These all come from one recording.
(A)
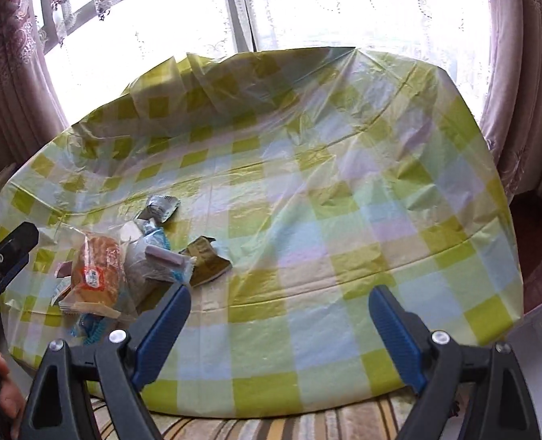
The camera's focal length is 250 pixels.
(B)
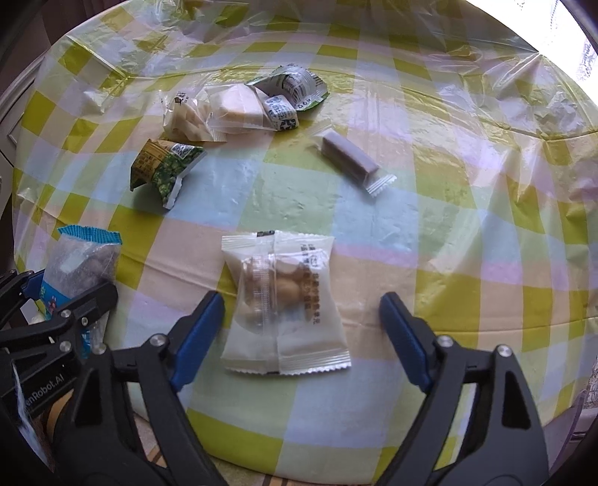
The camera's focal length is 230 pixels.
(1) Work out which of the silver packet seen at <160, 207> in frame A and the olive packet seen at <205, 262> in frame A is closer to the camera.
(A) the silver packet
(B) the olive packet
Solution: B
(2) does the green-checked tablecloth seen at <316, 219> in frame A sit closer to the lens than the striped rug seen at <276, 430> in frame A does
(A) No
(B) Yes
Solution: A
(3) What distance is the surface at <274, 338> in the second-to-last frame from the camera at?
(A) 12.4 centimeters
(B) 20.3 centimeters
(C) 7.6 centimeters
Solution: B
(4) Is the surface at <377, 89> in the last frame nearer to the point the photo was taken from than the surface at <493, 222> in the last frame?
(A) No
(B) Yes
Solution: A
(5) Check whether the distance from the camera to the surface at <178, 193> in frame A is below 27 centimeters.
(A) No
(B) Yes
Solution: A
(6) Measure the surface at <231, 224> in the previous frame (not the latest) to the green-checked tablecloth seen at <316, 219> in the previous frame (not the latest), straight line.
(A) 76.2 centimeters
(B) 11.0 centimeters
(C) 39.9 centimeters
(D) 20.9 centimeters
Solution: B
